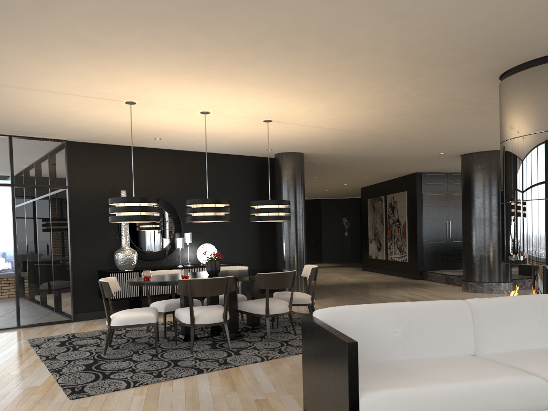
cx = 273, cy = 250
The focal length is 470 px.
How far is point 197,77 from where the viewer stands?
4.45 meters

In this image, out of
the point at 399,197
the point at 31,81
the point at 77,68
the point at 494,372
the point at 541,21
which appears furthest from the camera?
the point at 399,197

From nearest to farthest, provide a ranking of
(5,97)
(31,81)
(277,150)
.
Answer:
1. (31,81)
2. (5,97)
3. (277,150)

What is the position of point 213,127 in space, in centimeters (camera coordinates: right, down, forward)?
(-83, -170, 648)

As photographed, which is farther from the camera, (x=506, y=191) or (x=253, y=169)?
(x=253, y=169)

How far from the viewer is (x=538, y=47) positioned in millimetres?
3943

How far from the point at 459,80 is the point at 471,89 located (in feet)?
1.38

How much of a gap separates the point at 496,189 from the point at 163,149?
20.4 ft

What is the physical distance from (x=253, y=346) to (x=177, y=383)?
1.35 meters

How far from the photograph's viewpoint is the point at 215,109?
5.59 m

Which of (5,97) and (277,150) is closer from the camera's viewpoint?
(5,97)

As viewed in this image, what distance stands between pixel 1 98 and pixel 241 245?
184 inches

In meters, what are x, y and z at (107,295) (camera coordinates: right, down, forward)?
(-1.72, 0.46, 4.90)

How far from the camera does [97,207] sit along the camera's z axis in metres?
7.34

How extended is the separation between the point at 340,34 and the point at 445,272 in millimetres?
9099

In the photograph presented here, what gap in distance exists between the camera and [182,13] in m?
3.18

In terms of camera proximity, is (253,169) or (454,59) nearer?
(454,59)

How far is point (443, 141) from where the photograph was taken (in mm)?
7914

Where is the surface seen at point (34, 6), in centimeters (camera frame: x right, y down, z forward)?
(-154, -157, 304)

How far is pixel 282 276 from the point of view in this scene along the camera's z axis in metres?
5.44

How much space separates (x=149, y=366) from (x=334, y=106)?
141 inches

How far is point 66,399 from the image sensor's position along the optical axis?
3.66 meters

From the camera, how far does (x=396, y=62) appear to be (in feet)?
13.8
